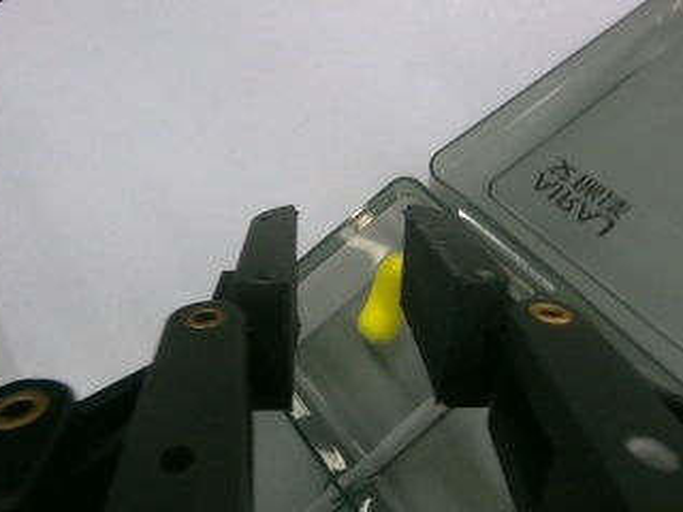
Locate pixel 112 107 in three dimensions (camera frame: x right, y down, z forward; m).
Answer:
(-0.116, -0.075, 0.227)

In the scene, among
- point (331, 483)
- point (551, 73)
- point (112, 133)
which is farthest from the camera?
point (112, 133)

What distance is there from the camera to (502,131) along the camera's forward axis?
0.174 m

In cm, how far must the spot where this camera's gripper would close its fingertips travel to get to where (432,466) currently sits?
6.5

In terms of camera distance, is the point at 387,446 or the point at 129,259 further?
the point at 129,259

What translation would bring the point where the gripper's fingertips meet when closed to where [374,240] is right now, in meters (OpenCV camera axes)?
(0.009, -0.012, 0.056)

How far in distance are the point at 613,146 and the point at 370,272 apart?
0.093m

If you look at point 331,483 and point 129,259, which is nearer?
point 331,483

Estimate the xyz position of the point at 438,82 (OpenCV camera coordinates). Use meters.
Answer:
(0.039, -0.070, 0.190)

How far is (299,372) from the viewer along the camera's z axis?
0.512 ft

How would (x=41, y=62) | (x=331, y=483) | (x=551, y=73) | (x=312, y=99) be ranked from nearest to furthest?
(x=331, y=483) < (x=551, y=73) < (x=312, y=99) < (x=41, y=62)

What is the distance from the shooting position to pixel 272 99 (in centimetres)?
20.5

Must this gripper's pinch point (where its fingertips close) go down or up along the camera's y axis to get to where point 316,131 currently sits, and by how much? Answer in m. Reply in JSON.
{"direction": "up", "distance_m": 0.059}

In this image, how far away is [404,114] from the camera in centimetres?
18.7

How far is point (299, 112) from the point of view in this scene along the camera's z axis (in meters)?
0.199

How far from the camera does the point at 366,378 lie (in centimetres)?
15.1

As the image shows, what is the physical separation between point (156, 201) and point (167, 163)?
0.020 meters

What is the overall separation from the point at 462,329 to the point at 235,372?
0.117 feet

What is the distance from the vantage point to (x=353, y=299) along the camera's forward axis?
0.161m

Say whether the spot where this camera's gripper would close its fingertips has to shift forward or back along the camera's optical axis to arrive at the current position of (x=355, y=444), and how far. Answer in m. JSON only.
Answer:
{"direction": "forward", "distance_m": 0.031}

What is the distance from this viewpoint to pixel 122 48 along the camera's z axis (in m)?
0.244

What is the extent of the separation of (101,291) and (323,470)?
11.5cm

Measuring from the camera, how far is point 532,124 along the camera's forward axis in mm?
173

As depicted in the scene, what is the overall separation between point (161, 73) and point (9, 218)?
102 mm

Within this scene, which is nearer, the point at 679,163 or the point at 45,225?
the point at 679,163

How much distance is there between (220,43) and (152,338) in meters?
0.148

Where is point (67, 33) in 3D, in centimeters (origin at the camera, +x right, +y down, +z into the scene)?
(-16.1, -13.1, 26.2)
